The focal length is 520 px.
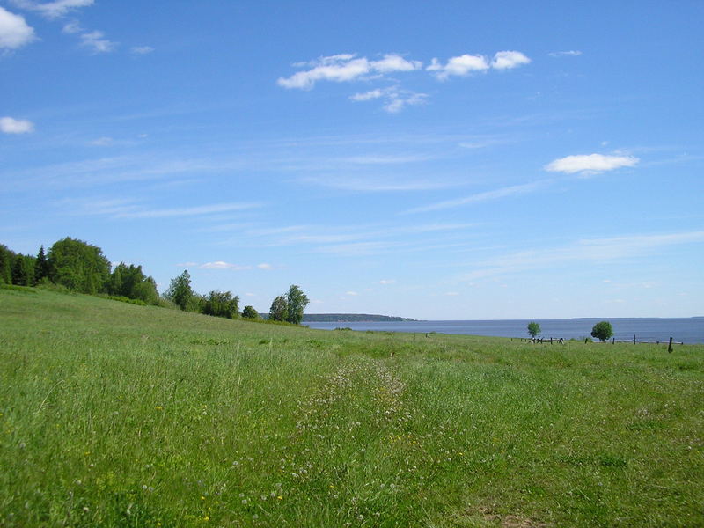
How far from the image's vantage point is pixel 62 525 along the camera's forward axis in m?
5.41

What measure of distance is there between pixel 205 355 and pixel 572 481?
42.3 ft

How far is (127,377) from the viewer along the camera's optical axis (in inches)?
426

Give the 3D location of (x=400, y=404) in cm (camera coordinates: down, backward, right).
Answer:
(367, -1352, 128)

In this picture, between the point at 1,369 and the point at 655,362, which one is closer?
the point at 1,369

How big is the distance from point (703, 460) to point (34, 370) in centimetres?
1290

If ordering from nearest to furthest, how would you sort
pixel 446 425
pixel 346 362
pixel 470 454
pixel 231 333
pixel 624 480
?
pixel 624 480, pixel 470 454, pixel 446 425, pixel 346 362, pixel 231 333

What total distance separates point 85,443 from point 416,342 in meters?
36.6

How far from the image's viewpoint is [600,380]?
22.5m

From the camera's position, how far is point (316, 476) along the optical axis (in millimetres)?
8141

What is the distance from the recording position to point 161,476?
23.1 feet

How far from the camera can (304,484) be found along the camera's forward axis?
790cm

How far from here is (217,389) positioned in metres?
11.7

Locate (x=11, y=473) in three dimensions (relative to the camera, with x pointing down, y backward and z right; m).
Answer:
(2.35, -5.81, -3.82)

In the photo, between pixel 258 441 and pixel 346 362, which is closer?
pixel 258 441

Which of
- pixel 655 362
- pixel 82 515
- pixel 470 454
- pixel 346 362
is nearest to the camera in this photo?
pixel 82 515

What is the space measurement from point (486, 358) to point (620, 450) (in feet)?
77.6

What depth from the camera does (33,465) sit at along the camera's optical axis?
20.1 ft

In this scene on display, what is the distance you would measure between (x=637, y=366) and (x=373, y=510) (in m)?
27.0

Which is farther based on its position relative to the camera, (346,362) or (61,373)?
(346,362)

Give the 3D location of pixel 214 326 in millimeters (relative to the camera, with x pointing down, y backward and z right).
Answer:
(7528, -61844, -16477)

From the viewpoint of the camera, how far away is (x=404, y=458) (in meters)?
9.55

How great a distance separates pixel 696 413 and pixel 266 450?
11.5 metres
